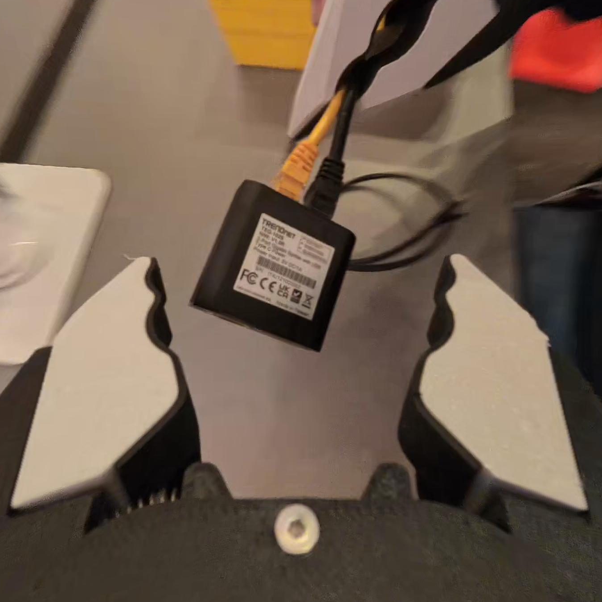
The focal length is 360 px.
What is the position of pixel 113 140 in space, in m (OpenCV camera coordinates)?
(-0.231, -0.200, 0.430)

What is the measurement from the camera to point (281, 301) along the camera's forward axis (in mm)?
131

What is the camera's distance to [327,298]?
139mm

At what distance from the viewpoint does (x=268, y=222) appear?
0.426 feet

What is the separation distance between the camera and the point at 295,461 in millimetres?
322

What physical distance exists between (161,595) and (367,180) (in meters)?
0.40

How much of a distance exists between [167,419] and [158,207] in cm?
38.1

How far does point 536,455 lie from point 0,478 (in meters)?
0.09

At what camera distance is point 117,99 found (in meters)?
0.45

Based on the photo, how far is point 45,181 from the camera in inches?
16.29

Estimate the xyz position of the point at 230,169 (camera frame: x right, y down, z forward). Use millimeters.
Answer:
(-82, -154, 407)

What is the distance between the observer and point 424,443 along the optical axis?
2.79 inches

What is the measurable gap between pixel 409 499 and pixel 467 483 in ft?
0.04

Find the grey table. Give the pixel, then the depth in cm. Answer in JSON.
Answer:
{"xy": [159, 46], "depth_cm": 46.7}

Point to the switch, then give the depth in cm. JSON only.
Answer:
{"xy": [274, 271], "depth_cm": 13.0}

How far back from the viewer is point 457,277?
107 mm
